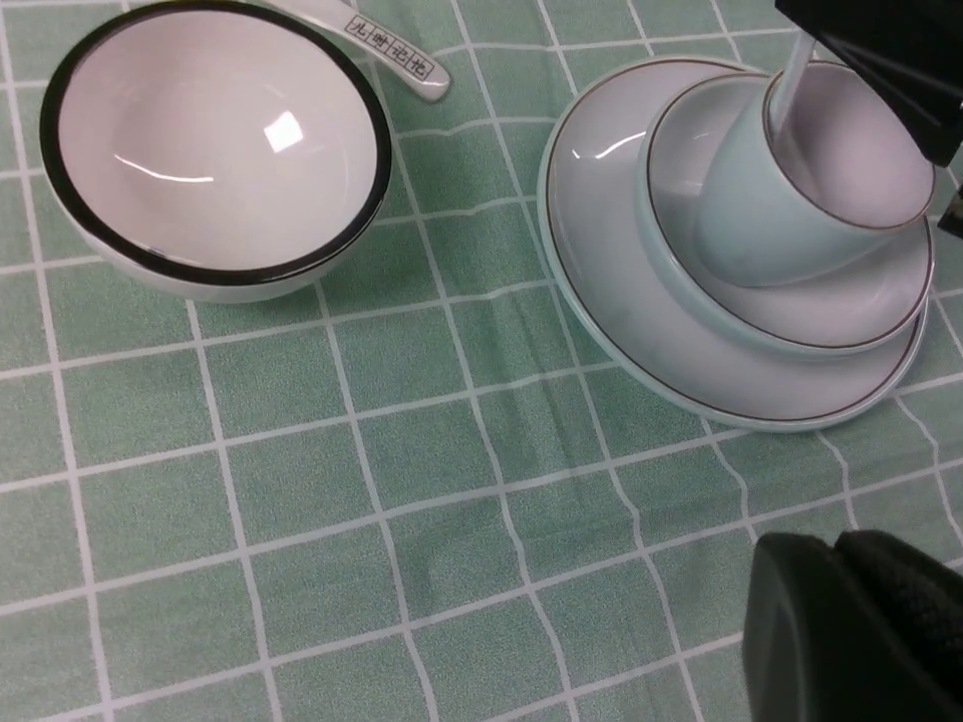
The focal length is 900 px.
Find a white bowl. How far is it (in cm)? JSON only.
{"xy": [214, 131], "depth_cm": 33.6}
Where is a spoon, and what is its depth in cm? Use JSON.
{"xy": [405, 68], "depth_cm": 39.2}
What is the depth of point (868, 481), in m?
0.38
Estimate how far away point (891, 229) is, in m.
0.32
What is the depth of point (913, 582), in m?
0.10
